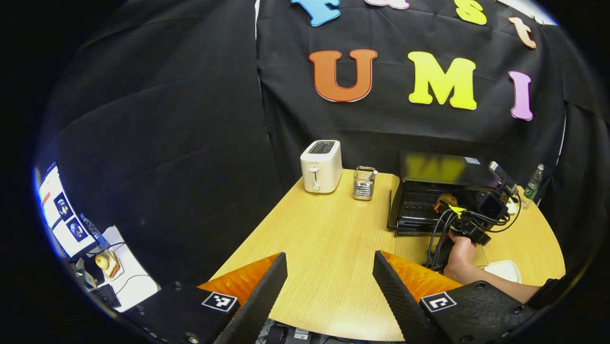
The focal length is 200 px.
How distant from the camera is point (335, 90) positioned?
30.07 inches

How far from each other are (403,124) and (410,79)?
8.85 inches

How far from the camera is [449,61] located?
1.713ft

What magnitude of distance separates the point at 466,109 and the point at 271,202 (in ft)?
3.485

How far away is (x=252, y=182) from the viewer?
86.7 centimetres

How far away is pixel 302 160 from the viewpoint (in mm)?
629

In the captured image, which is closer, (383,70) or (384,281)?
(384,281)

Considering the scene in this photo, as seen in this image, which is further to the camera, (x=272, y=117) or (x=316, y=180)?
(x=272, y=117)

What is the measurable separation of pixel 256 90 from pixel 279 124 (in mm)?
220

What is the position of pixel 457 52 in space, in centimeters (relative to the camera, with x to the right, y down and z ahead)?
(61.6, -59.6, 48.3)

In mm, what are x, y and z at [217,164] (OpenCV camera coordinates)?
(-337, -30, 699)

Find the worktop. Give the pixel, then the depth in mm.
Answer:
(337, 242), 458 mm

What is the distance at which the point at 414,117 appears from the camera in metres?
0.692

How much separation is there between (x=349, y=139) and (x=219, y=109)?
1.856 ft

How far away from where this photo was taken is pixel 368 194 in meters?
0.599

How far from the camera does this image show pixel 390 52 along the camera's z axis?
61.0cm

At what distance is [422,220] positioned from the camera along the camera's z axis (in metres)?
0.424
